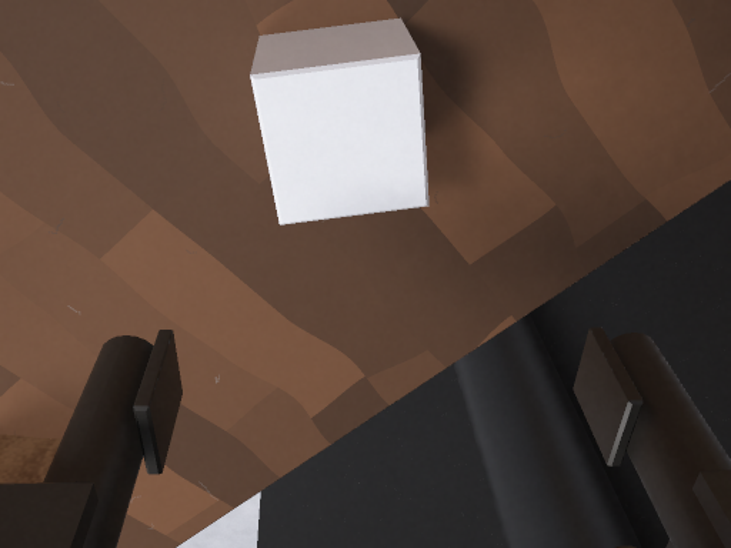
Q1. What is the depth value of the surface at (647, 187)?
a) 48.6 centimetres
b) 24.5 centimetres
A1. b) 24.5 centimetres

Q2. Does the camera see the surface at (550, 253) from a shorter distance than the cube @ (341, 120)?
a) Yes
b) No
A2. b) No

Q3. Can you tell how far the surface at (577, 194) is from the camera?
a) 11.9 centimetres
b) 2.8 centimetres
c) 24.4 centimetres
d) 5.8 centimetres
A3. c) 24.4 centimetres

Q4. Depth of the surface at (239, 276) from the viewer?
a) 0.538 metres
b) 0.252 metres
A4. b) 0.252 metres

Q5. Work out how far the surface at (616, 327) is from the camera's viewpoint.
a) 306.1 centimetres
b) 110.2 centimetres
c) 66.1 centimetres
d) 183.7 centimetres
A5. c) 66.1 centimetres

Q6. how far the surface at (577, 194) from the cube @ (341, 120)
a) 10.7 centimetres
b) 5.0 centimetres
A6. a) 10.7 centimetres

